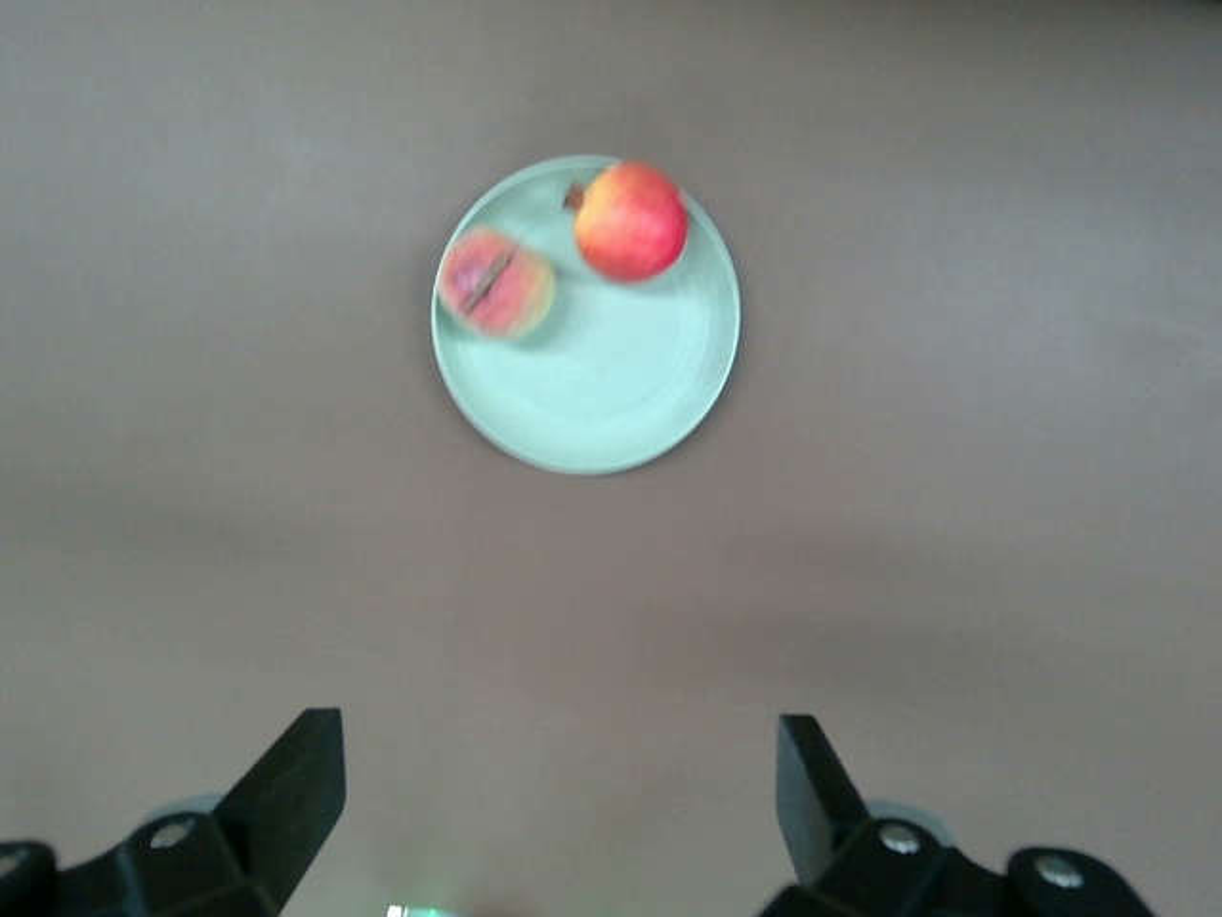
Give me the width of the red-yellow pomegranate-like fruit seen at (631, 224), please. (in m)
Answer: approx. 0.077 m
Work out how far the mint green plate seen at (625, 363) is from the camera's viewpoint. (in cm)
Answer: approx. 57.0 cm
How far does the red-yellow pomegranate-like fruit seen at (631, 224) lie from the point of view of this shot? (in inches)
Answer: approx. 19.3 in
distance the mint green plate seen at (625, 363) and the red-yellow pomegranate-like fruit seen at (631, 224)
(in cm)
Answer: approx. 11.5 cm
